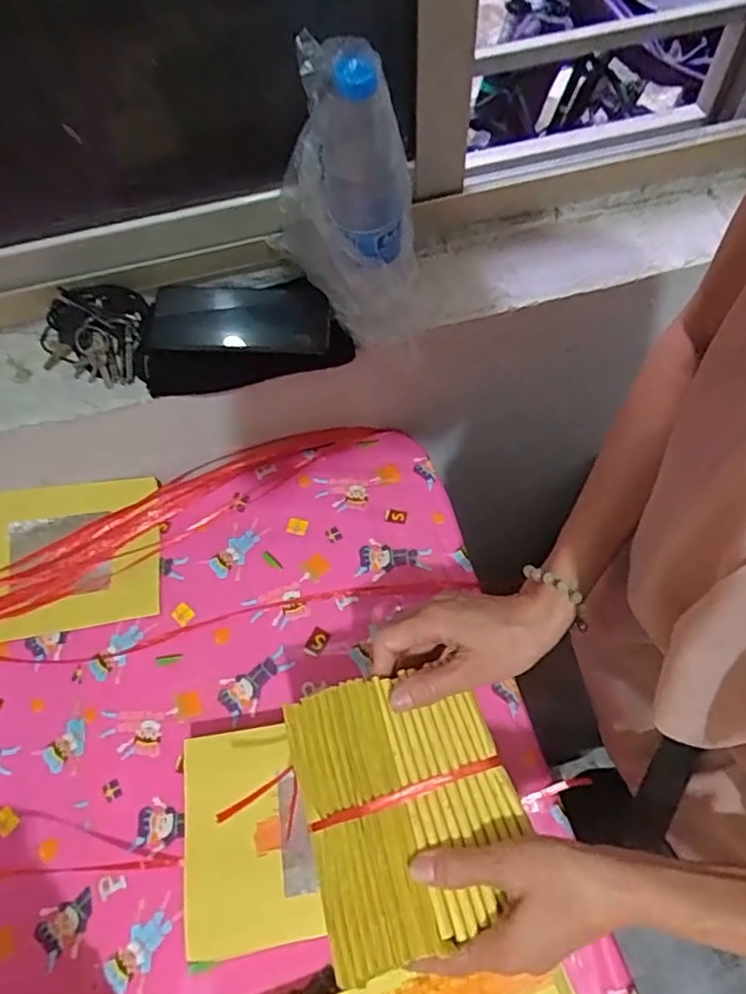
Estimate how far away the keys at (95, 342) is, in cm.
61.6
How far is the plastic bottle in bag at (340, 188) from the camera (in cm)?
54.0
